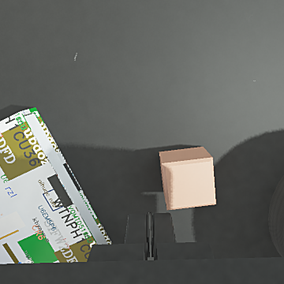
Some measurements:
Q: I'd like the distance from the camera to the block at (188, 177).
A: about 13.5 centimeters
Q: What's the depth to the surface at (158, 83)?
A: about 14.9 centimeters
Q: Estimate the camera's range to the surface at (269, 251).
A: about 17.1 centimeters
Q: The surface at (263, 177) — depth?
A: about 16.1 centimeters
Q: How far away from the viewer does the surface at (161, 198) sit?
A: about 16.3 centimeters
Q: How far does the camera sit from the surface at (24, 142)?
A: about 13.6 centimeters
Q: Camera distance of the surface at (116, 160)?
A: about 15.8 centimeters
